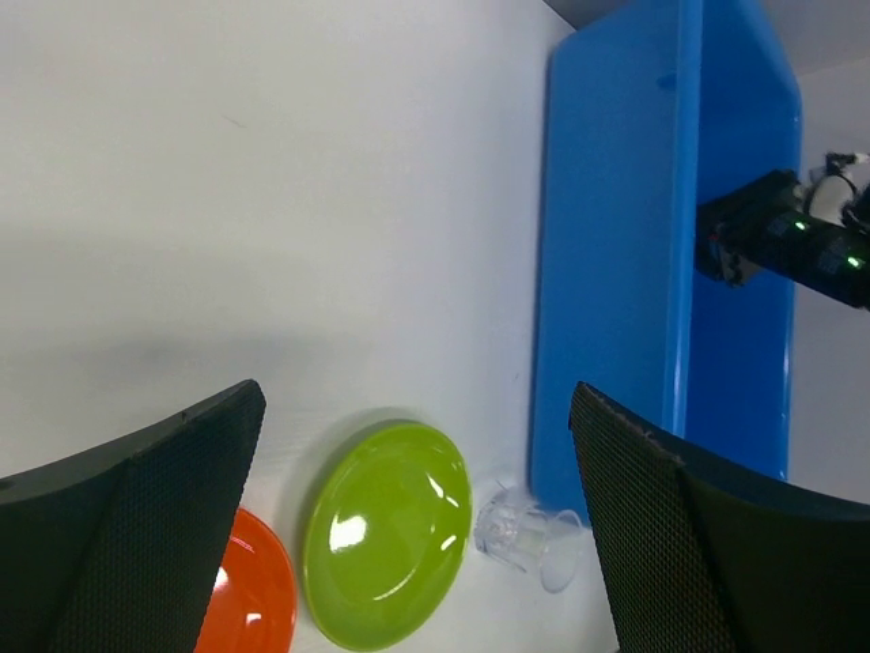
If the robot turns its camera a little to the right, does the blue plastic bin near (674, 95) move toward the middle of the view?
Yes
A crop window starts centred on the image; to bring it closer to the blue plastic bin near (674, 95), should it slide right or left?
Right
